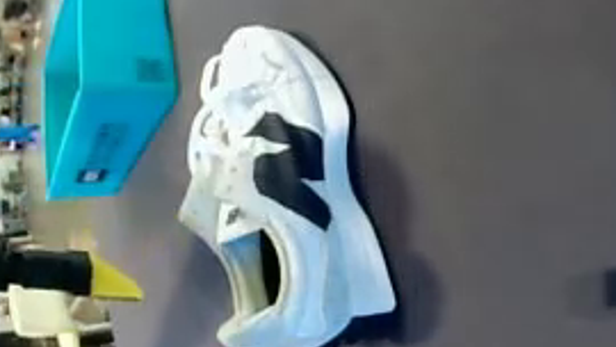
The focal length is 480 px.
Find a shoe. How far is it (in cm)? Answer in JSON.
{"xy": [270, 199], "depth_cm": 32.3}
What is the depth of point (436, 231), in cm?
32.7
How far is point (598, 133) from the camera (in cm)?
23.7
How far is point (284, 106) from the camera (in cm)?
35.6
